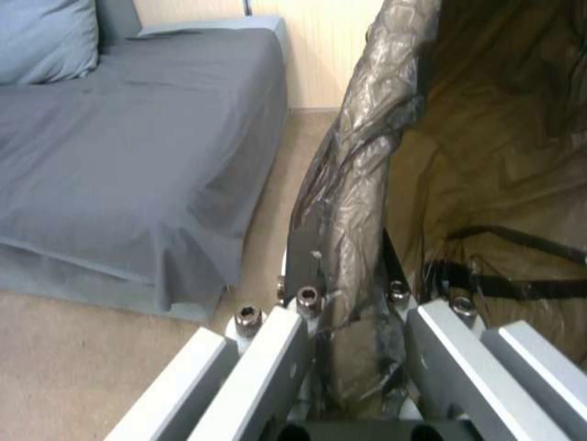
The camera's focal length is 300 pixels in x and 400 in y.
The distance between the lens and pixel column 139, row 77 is 80.7 cm.
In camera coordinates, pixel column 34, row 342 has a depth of 73.8 cm.
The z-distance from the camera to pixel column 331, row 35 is 104.5 cm.
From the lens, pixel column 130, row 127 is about 64.2 cm away.
